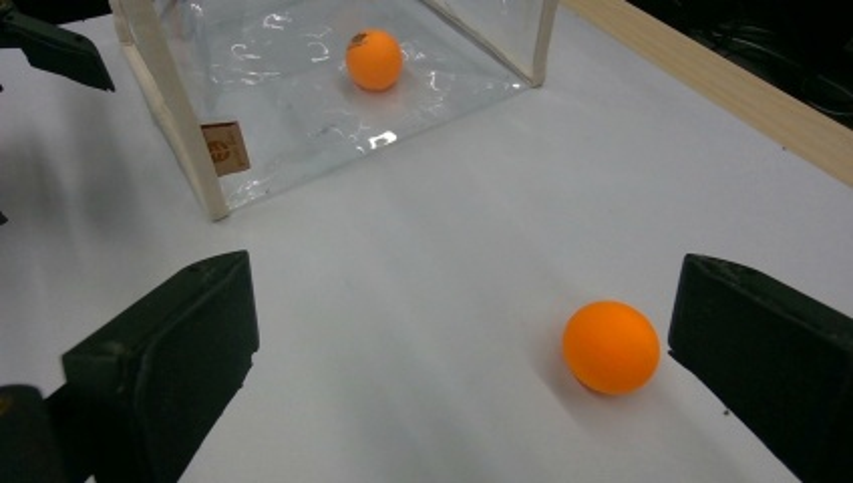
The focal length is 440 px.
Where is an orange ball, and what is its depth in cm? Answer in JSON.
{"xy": [612, 347], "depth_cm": 17.8}
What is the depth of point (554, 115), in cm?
31.0
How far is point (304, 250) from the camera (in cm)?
24.0
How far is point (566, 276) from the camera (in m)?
0.23
